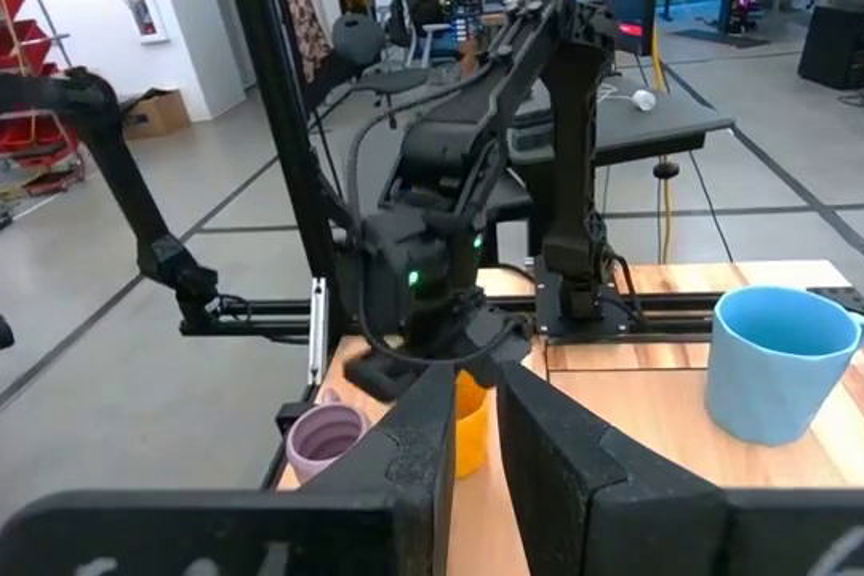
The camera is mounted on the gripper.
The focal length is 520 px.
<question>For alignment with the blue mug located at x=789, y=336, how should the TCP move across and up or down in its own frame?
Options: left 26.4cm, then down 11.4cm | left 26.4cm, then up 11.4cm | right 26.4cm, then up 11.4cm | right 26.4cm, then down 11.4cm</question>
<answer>right 26.4cm, then down 11.4cm</answer>
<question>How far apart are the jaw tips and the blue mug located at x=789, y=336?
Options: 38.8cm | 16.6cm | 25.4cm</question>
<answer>38.8cm</answer>
